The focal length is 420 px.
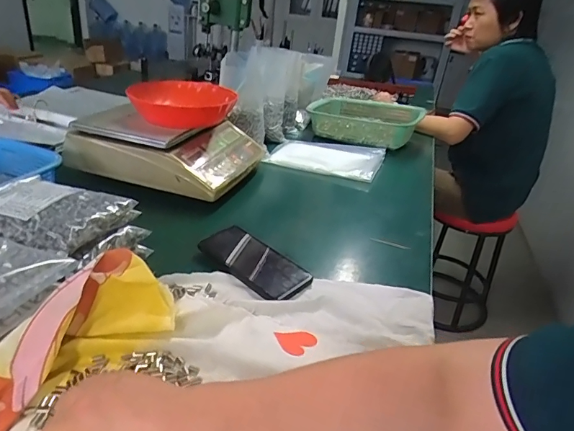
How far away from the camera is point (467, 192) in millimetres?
1432

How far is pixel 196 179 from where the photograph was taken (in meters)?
0.71

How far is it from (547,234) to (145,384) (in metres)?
1.84

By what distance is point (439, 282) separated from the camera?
1.83 meters

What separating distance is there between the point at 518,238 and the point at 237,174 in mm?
1387

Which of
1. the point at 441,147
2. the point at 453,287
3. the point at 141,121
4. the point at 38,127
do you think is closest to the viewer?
the point at 141,121

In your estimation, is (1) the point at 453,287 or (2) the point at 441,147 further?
(1) the point at 453,287

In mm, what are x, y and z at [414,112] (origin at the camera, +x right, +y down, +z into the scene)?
(360, -293, 1204)

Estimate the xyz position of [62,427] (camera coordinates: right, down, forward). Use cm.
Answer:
(-15.5, 14.6, 27.9)

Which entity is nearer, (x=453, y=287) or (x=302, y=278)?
(x=302, y=278)

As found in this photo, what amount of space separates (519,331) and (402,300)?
5.513 ft

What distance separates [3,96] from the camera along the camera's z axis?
0.91 m

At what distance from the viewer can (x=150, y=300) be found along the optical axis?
1.464 feet

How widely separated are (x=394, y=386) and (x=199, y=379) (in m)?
0.19

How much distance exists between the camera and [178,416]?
11.11 inches

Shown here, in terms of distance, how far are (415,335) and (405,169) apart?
575mm

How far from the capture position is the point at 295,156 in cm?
97.1

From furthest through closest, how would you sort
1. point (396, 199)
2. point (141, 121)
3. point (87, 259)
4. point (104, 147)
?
point (396, 199)
point (141, 121)
point (104, 147)
point (87, 259)

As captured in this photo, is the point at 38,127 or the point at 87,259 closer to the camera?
the point at 87,259

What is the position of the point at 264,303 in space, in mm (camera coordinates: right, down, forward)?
(-27, 106, 498)

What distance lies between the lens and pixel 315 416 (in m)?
0.30

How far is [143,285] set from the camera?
17.61 inches

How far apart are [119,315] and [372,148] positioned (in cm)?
77.2
